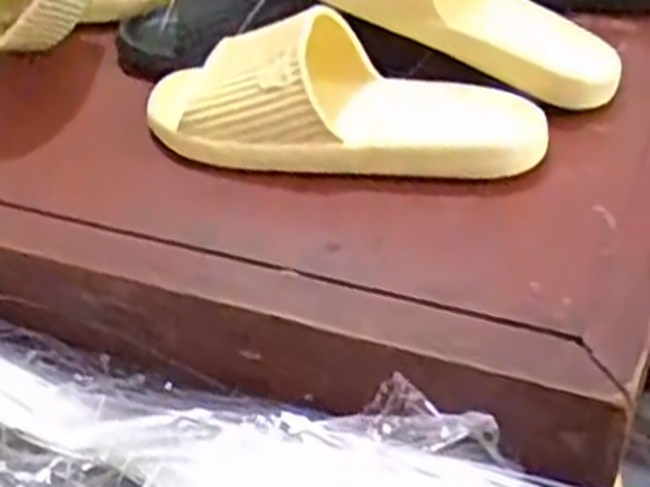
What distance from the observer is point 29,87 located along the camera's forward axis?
0.68 metres

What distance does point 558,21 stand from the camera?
650 millimetres

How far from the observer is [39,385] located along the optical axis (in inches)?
20.85

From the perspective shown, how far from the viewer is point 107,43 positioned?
0.71m

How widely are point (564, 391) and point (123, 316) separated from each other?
0.762 feet

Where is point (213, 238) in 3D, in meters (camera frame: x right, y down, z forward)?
(-0.059, -0.003, 0.529)

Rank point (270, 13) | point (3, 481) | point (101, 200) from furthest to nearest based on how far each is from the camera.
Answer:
point (270, 13) → point (101, 200) → point (3, 481)

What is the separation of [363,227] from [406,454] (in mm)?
134

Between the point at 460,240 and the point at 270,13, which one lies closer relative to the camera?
the point at 460,240

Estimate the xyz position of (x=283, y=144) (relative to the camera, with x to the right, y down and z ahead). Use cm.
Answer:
(-2.3, -5.6, 56.1)

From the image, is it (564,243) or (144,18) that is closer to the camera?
(564,243)

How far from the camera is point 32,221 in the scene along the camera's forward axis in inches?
21.89

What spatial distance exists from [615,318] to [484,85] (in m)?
0.19

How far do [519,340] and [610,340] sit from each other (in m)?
0.04

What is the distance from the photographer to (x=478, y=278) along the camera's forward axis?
19.47 inches

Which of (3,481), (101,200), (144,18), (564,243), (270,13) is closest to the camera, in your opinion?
(3,481)

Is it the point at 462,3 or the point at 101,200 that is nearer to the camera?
the point at 101,200

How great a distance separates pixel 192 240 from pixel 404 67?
190 millimetres

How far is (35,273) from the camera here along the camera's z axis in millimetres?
536

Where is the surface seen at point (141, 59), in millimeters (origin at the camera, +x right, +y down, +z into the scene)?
(-125, -126, 683)

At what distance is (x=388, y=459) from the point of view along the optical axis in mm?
446

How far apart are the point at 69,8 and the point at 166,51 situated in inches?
2.86

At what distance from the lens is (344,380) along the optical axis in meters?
0.49
